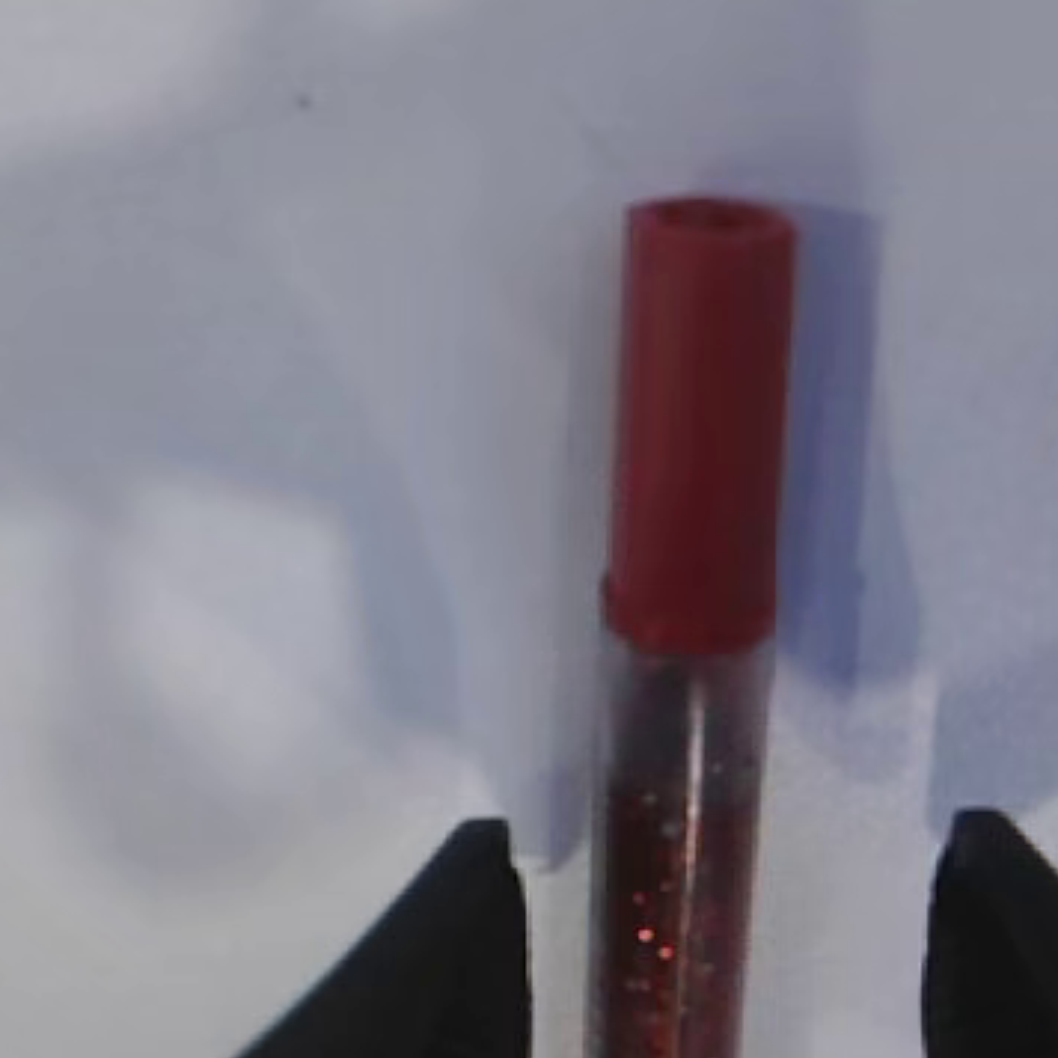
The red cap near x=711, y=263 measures 0.012 m across.
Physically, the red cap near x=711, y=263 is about 0.034 m in length.
